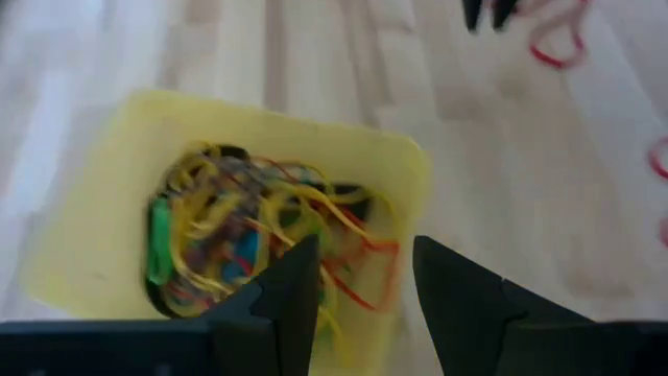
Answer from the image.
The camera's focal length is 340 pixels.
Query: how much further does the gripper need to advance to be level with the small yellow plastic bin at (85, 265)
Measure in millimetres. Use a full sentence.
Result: Along where the gripper points, the separation between its tips and the small yellow plastic bin is 98 millimeters.
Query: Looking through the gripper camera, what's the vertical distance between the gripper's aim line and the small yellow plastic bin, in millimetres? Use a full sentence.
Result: In the tool frame, the up-or-down offset from the tool line to the small yellow plastic bin is 69 millimeters down.
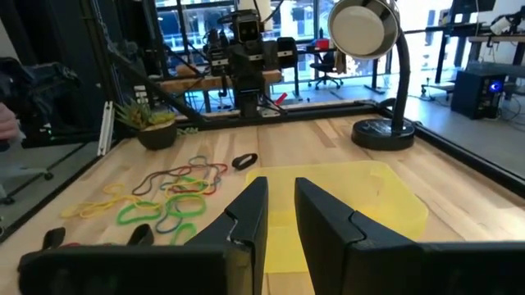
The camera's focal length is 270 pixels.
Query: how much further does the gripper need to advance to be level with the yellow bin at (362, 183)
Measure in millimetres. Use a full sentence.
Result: Along where the gripper points, the separation between its tips and the yellow bin is 230 millimeters.
